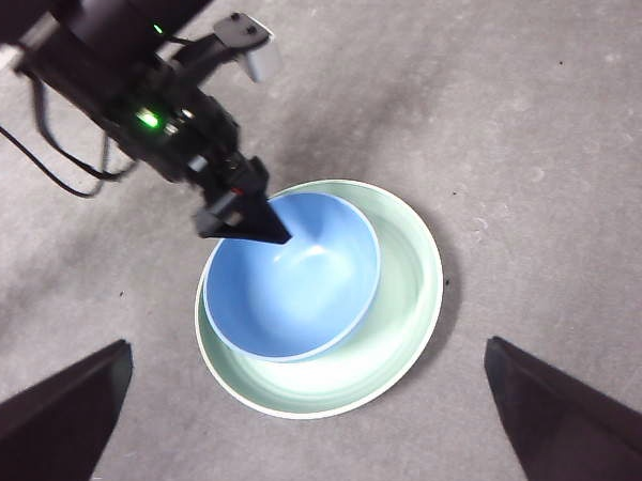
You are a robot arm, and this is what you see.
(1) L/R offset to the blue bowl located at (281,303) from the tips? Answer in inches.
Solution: left 0.9
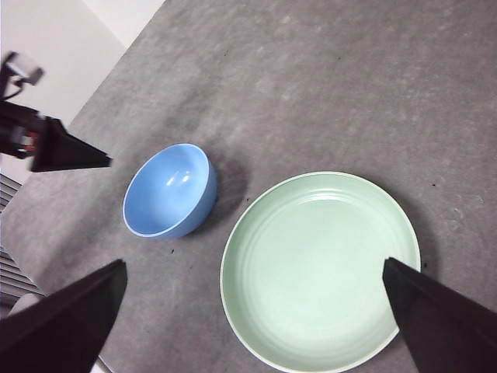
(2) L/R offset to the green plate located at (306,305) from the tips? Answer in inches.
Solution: right 2.0
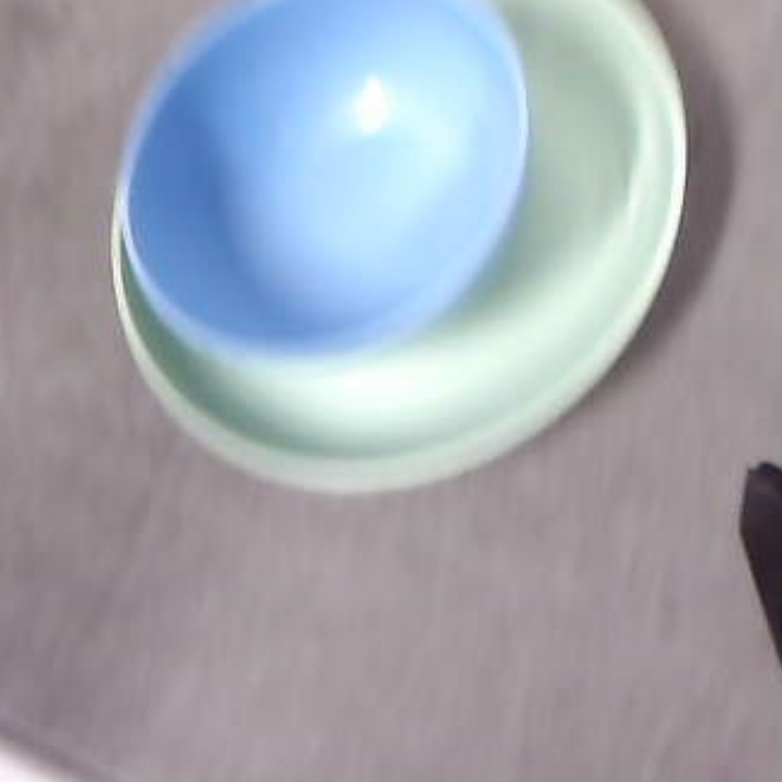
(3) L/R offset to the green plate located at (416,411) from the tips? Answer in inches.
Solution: right 0.9
